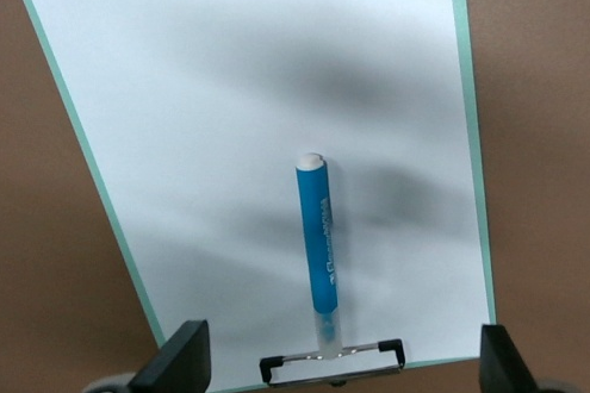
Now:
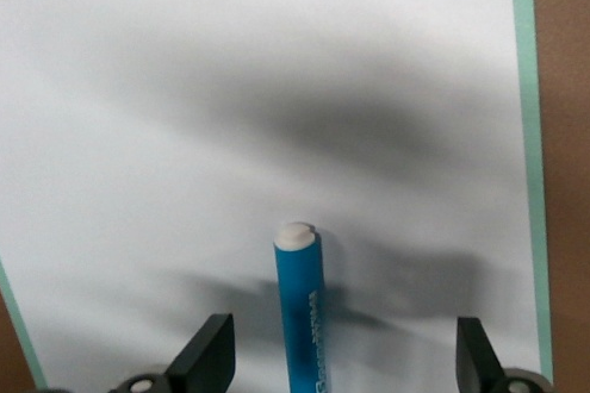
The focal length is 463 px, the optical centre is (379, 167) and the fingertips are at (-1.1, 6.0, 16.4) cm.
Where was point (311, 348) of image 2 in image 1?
[323, 239]
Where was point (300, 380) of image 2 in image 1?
[315, 262]
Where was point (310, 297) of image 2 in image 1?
[322, 203]
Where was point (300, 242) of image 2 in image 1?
[313, 165]
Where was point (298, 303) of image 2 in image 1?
[313, 208]
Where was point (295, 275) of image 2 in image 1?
[310, 189]
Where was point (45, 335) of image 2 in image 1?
[138, 240]
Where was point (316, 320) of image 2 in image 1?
[326, 219]
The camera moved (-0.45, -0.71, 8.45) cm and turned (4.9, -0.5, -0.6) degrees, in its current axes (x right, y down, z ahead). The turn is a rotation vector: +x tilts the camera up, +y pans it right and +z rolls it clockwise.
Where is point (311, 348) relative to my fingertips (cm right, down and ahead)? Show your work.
Match in image 1: (323, 239)
Lens distortion: small
Without the rotation = (323, 239) rotated by (-4.9, 0.5, 0.6) degrees = (325, 280)
Shift in y = 280 - 348 = -68 px
Pixels from centre = 280 - 167 = 113 px
Depth = (focal length * move down - pixels from centre * move ahead) / shift = (463 * (-0.71) - 113 * 8.45) / (-68) = (-328.73 - 954.85) / (-68) = -1283.58 / (-68) = 18.9 cm
Right of the camera = (x - centre x) * depth / focal length = (311 - 379) * 18.9 / 463 = -2.8 cm
Down from the camera = (y - centre y) * depth / focal length = (348 - 167) * 18.9 / 463 = 7.4 cm
From the fingertips = (right, down, depth) - fingertips = (-2.8, 7.4, 18.9) - (-1.1, 6.0, 16.4) = (-1.7, 1.4, 2.5) cm
Would closing now pinch that exact spot? no
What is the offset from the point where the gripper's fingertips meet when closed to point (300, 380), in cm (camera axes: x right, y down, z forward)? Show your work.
Match in image 1: (315, 262)
Lens distortion: small
Without the rotation = (315, 262) rotated by (-4.9, 0.5, 0.6) degrees = (317, 303)
Shift in y = 303 - 380 = -77 px
Pixels from centre = 303 - 167 = 136 px
Depth = (focal length * move down - pixels from centre * move ahead) / shift = (463 * (-0.71) - 136 * 8.45) / (-77) = (-328.73 - 1149.2) / (-77) = -1477.93 / (-77) = 19.2 cm
Right of the camera = (x - centre x) * depth / focal length = (300 - 379) * 19.2 / 463 = -3.3 cm
Down from the camera = (y - centre y) * depth / focal length = (380 - 167) * 19.2 / 463 = 8.8 cm
From the fingertips = (right, down, depth) - fingertips = (-3.3, 8.8, 19.2) - (-1.1, 6.0, 16.4) = (-2.2, 2.8, 2.8) cm
Would closing now pinch that exact spot? no
